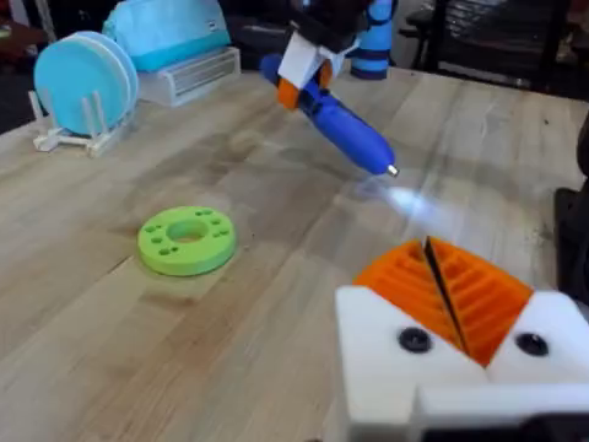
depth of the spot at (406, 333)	11 centimetres
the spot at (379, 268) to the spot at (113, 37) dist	65 centimetres
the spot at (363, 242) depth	46 centimetres
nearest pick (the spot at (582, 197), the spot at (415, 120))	the spot at (582, 197)
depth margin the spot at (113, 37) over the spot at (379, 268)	51 centimetres
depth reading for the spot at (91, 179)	54 centimetres
